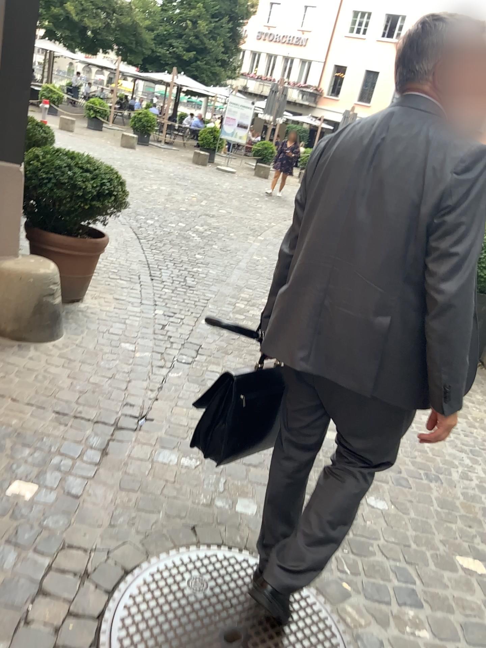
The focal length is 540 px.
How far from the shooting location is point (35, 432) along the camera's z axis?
222cm

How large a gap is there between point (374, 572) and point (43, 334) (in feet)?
6.89

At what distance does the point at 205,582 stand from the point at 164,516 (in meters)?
0.34

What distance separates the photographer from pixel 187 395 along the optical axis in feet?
9.58

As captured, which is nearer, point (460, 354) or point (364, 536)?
point (460, 354)

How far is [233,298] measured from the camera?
4609mm

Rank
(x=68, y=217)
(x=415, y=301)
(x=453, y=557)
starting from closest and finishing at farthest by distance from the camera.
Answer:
(x=415, y=301)
(x=453, y=557)
(x=68, y=217)

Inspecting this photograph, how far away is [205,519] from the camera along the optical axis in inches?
77.7

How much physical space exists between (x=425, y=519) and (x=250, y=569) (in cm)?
91

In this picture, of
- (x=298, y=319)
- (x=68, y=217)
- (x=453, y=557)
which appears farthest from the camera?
(x=68, y=217)

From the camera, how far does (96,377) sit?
283 cm

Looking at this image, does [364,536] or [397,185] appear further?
[364,536]

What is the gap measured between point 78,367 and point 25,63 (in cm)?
156

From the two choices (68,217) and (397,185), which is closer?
(397,185)

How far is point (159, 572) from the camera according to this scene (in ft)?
5.52

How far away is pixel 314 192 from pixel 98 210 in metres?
2.47

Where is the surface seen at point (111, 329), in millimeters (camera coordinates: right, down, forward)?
(-844, 78, 3479)

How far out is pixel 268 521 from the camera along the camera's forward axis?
1.63 m

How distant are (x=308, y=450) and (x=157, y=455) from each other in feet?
2.80

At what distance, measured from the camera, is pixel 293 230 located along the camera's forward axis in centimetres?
148

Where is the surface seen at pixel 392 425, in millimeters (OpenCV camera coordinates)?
(400, 288, 1436)

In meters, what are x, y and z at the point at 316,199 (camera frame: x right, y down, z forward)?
(0.19, -0.29, 1.35)

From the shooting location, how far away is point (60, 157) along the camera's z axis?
11.7ft
